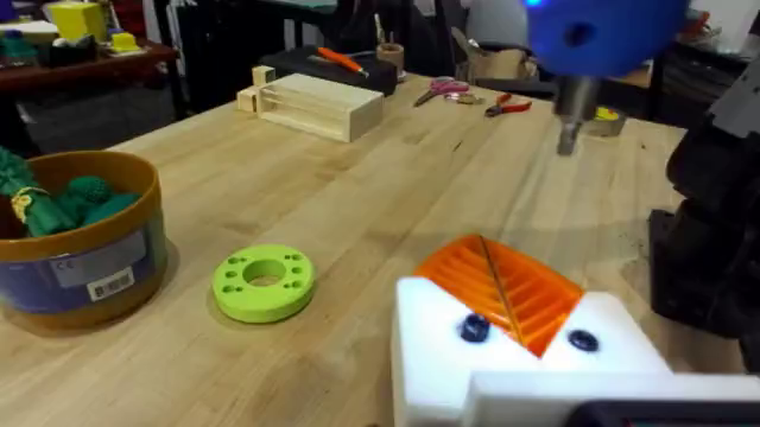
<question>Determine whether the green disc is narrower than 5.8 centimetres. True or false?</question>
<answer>False</answer>
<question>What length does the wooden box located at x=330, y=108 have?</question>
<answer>21.3 centimetres end to end.</answer>
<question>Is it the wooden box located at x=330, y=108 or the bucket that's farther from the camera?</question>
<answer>My answer is the wooden box.</answer>
